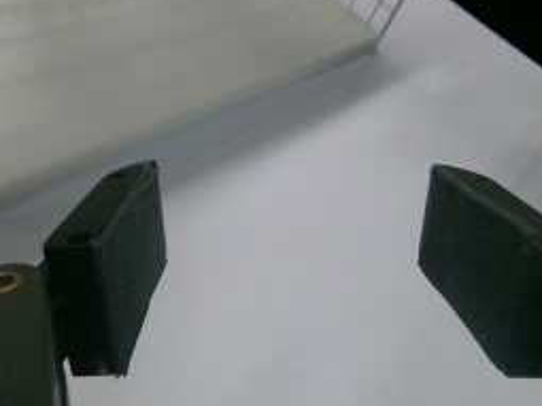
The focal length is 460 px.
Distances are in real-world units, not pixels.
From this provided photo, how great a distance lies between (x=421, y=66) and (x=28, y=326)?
464 mm

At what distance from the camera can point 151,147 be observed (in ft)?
0.960

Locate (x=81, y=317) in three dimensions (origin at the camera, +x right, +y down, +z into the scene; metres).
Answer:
(-0.032, 0.019, 0.077)

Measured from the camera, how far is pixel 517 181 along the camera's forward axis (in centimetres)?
39.5

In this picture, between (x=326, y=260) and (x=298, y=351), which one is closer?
(x=298, y=351)

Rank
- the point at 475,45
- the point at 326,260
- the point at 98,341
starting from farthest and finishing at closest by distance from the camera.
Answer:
the point at 475,45 > the point at 326,260 > the point at 98,341

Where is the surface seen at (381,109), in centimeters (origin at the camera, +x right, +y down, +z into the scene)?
(9.4, -8.0, 39.6)

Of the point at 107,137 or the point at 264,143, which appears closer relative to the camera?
the point at 107,137

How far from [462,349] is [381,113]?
7.94 inches

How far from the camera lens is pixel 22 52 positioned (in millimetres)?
287

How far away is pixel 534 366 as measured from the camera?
83mm

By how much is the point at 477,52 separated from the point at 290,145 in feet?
1.023

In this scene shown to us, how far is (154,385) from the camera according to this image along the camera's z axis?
0.686 feet

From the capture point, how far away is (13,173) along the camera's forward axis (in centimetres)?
23.7

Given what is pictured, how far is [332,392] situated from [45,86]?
24.1 cm

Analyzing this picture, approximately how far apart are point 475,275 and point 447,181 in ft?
0.070

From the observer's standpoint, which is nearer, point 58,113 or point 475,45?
point 58,113

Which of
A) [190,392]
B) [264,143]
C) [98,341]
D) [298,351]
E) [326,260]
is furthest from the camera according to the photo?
[264,143]

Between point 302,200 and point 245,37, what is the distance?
0.506 feet

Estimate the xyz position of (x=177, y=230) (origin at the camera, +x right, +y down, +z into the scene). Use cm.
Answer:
(-5.3, 1.6, 26.2)

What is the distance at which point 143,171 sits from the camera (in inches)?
3.93

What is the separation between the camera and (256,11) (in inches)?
15.77

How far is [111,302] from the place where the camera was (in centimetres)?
7.8
